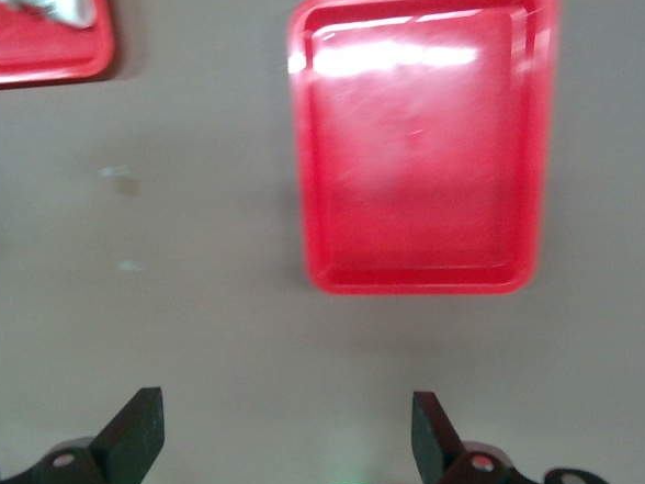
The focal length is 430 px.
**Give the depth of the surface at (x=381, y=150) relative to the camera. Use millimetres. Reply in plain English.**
Depth: 492mm.

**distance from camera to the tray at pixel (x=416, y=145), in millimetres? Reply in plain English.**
486mm.

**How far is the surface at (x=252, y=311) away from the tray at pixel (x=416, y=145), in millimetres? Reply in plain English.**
Straight line: 302mm.

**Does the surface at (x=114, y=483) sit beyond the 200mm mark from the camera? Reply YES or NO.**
NO

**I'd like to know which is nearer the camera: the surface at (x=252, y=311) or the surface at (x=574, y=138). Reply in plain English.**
I'd say the surface at (x=574, y=138).

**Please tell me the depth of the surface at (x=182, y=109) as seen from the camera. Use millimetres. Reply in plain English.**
The surface at (x=182, y=109) sits about 511mm away.

